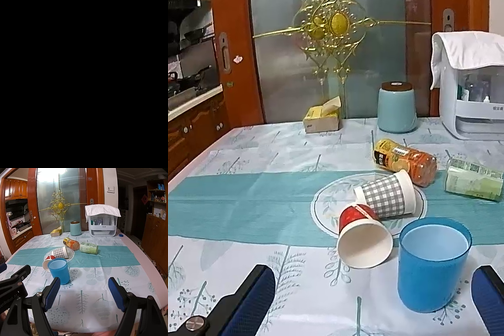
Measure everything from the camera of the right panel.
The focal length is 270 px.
Operator: Is the blue plastic tumbler seen at column 433, row 265's width under 9 cm?
A. No
B. Yes
Robot: B
Operator: closer to camera: the round white printed mat seen at column 324, row 205 or the brown lid seen at column 396, row 87?
A. the brown lid
B. the round white printed mat
Robot: B
Operator: please estimate depth for the yellow tissue box seen at column 322, row 116
A. 44.1 cm
B. 76.2 cm
C. 131.7 cm
D. 25.6 cm
Robot: B
Operator: What's the distance to the pale green labelled bottle seen at column 474, row 184 from the camera position?
A. 44.7 cm
B. 30.6 cm
Robot: A
Operator: the pale green labelled bottle seen at column 474, row 184 how wide
A. 26.2 cm
B. 12.6 cm
C. 54.4 cm
D. 6.0 cm
Robot: D
